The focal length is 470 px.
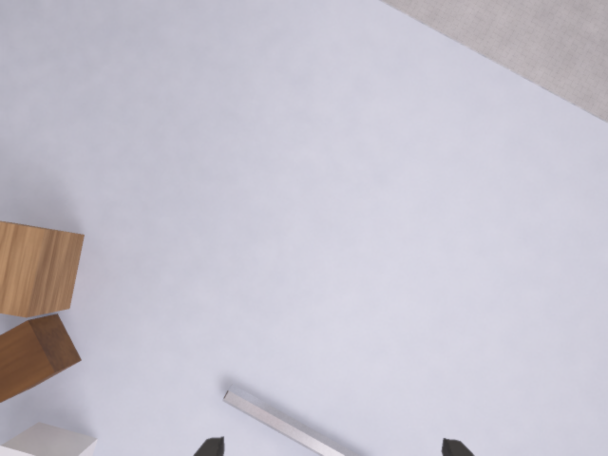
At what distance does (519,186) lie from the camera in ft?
0.78

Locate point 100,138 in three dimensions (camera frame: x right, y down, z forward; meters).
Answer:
(-0.102, -0.045, 0.237)

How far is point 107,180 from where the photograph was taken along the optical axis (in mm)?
235

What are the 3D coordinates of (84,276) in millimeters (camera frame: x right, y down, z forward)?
(-108, 24, 232)

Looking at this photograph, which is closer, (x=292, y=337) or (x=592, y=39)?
(x=292, y=337)

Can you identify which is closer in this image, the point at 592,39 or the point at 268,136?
the point at 268,136

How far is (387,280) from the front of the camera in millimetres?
234

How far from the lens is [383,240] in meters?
0.23

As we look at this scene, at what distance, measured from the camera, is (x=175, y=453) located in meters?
0.23

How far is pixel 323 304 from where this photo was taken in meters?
0.23

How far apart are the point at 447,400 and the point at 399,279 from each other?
63 millimetres

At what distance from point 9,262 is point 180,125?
9.9 cm

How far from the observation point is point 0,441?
8.89 inches

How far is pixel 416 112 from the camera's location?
0.787 ft

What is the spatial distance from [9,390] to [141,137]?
12.9 cm

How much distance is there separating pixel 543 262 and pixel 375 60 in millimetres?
132
